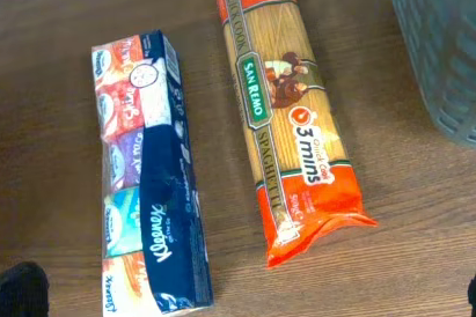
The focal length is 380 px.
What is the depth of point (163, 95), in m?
0.343
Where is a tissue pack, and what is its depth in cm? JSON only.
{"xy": [148, 172], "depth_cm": 31.5}
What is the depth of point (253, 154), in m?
0.333
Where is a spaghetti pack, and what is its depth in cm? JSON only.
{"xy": [287, 103], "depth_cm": 33.4}
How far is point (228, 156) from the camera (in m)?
0.369
